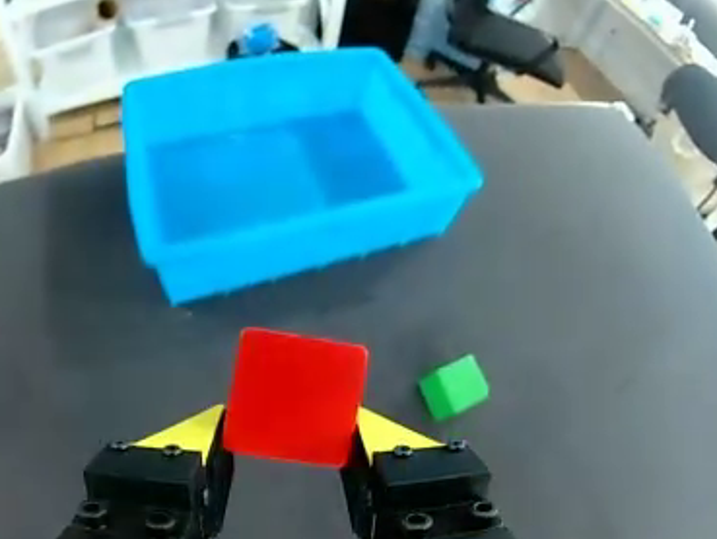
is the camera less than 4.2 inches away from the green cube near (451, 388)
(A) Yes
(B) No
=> B
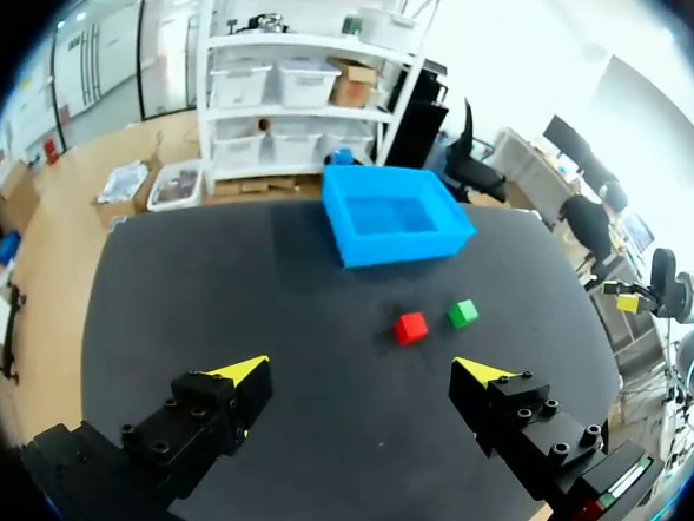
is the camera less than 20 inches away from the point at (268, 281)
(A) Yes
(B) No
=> A
